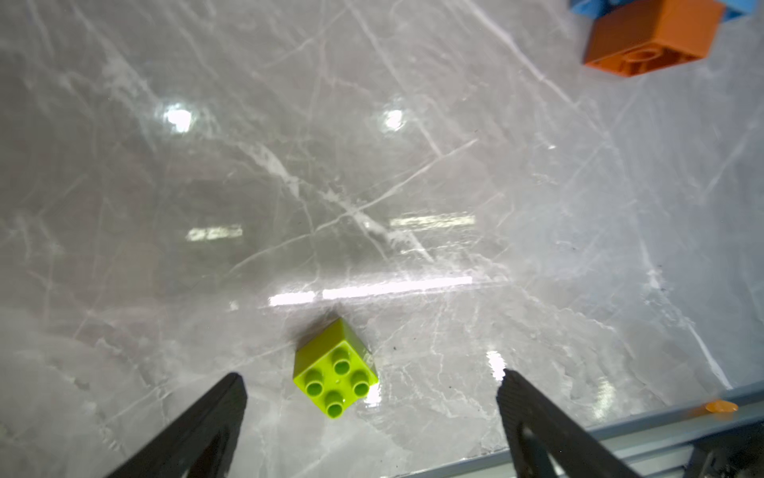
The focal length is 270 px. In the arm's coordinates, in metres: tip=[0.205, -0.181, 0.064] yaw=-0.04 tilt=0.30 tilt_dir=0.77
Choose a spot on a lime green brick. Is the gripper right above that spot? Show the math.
Lime green brick: pixel (335, 372)
Where the gripper would land: (353, 308)
Error right in the picture ≈ -0.011 m
Error up in the picture ≈ -0.017 m
Picture right, in the arm's axes = (cos(yaw), sin(yaw)) = (cos(-0.04), sin(-0.04)) = (0.999, -0.040)
Picture up, in the arm's axes = (-sin(yaw), cos(yaw)) = (0.040, 0.999)
Move = error right · picture right + error up · picture up = -0.011 · (0.999, -0.040) + (-0.017) · (0.040, 0.999) = (-0.012, -0.017) m
Goal = tip + move = (0.205, -0.181) + (-0.012, -0.017) = (0.193, -0.198) m
Distance to move = √((-0.012)² + (-0.017)²) = 0.021 m
Lined up (within 0.02 m)? 0.021 ≥ 0.02, so no
